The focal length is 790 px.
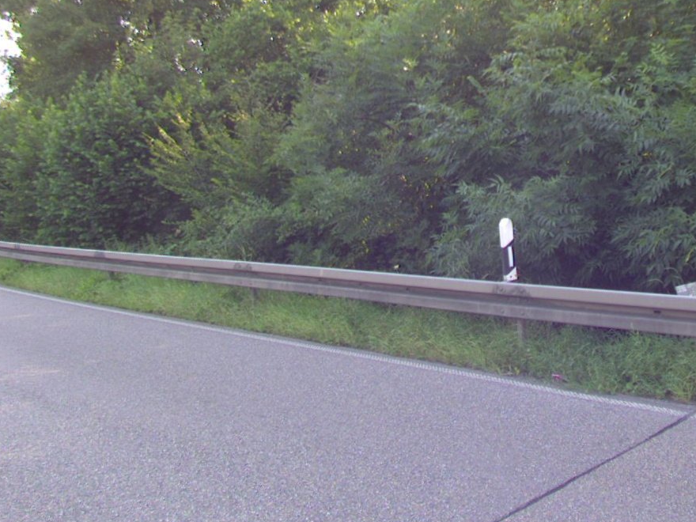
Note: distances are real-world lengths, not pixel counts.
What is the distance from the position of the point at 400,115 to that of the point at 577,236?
12.1ft

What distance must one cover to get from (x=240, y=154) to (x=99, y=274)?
3469 mm

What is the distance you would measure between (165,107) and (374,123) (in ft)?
25.3

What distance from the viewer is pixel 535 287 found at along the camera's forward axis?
7.59 metres

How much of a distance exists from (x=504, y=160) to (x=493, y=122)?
0.97 metres

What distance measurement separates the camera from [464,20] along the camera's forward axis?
10.6m

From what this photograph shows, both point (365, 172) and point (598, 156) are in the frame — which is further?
point (365, 172)

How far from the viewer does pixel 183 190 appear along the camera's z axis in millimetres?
16982

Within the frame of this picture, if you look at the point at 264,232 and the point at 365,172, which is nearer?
the point at 365,172

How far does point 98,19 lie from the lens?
27.2 meters

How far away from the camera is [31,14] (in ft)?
92.6

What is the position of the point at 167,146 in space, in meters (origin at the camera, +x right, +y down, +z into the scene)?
(-3.53, -2.19, 15.70)

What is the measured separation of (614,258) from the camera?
290 inches

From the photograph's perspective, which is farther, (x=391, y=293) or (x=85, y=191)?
(x=85, y=191)

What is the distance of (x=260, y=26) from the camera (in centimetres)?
2363

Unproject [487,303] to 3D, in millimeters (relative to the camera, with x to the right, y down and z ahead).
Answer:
(1280, 371, 7186)

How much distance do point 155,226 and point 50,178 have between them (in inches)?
169

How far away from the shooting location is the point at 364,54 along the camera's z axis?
11.4 meters

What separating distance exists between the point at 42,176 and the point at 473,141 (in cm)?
1300

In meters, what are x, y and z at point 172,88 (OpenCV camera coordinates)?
(-4.18, -4.01, 18.96)

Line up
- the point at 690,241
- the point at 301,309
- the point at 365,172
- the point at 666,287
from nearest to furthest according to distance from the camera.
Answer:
1. the point at 690,241
2. the point at 666,287
3. the point at 301,309
4. the point at 365,172

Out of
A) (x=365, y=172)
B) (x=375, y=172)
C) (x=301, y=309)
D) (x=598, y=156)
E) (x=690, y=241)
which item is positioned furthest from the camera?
(x=365, y=172)

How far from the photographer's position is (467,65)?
33.6 feet
